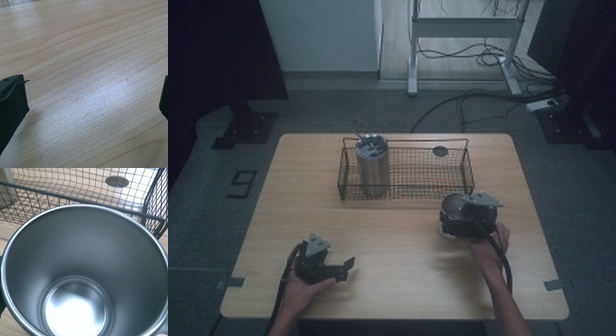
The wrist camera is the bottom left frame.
Q: What distance separates the empty steel cup at (x=85, y=269) from point (x=155, y=327)?
(A) 29.5 cm
(B) 10.9 cm
(C) 18.0 cm
(D) 6.7 cm
A: (D)
Q: How far is point (x=12, y=244) from point (x=70, y=314)?
(A) 10.2 cm
(B) 23.8 cm
(C) 15.6 cm
(D) 6.7 cm
A: (D)
Q: The empty steel cup at (x=85, y=269) — depth?
(A) 25.7 cm
(B) 12.2 cm
A: (B)
Q: Let me know whether point (x=70, y=314) is farther from the camera than 5.2 cm.
(A) Yes
(B) No
A: (A)
Q: From the camera's point of view, is point (x=12, y=244) or point (x=144, y=211) farther away?
(A) point (x=12, y=244)
(B) point (x=144, y=211)
A: (B)
Q: Depth order question: does point (x=155, y=327) come after point (x=29, y=301) going away from the camera?
(A) Yes
(B) No
A: (B)
Q: Determine whether point (x=101, y=250) is positioned at a distance of less than 30 cm from the camera.
(A) No
(B) Yes
A: (B)
